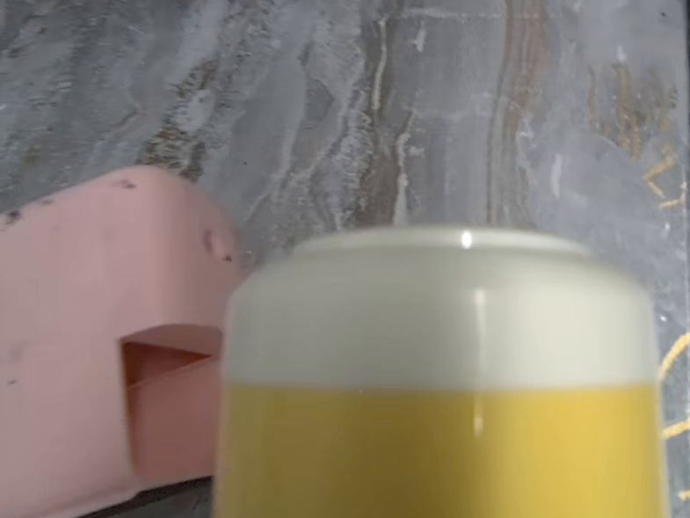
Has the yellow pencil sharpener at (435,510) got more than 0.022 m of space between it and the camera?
Yes.
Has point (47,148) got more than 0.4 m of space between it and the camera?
No.
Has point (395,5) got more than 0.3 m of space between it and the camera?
No.
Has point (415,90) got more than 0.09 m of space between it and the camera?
Yes.
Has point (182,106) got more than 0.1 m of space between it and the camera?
Yes.
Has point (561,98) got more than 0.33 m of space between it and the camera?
No.
